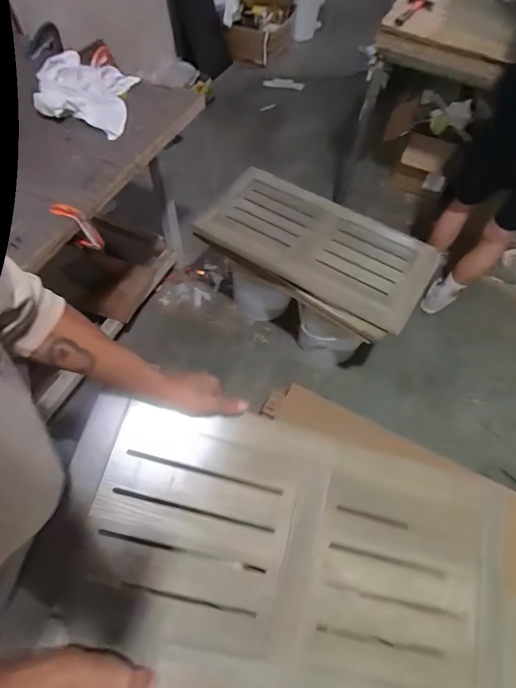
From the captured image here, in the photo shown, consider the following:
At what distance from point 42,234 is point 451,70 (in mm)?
1370

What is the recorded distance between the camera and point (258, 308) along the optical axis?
1.651 meters

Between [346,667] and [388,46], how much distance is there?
66.93 inches

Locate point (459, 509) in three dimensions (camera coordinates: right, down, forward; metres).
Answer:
(0.348, 0.287, 0.662)

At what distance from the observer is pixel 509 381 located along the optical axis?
1.494 metres

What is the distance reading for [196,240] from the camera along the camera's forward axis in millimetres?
1796

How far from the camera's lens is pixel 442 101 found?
1.811 meters

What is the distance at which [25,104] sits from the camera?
1001 millimetres

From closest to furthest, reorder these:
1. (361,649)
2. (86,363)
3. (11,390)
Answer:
(11,390)
(86,363)
(361,649)

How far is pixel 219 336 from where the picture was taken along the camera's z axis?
5.405 feet

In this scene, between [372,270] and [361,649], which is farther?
[372,270]

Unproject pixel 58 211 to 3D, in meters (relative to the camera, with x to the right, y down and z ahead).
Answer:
(-0.424, -0.282, 0.813)

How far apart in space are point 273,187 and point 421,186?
3.485 ft

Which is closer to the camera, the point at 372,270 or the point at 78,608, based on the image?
the point at 78,608

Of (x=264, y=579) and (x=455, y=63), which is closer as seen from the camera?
(x=264, y=579)

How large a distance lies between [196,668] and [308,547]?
222mm

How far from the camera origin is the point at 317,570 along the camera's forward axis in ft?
1.985

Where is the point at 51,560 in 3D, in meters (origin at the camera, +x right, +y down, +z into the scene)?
(-0.283, 0.297, 0.524)

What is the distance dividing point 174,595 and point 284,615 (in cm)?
16.6

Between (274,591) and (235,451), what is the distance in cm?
21.4

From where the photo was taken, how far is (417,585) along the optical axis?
2.099ft

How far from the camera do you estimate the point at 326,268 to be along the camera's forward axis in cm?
123.4

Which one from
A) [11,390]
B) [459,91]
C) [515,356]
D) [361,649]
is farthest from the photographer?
[459,91]
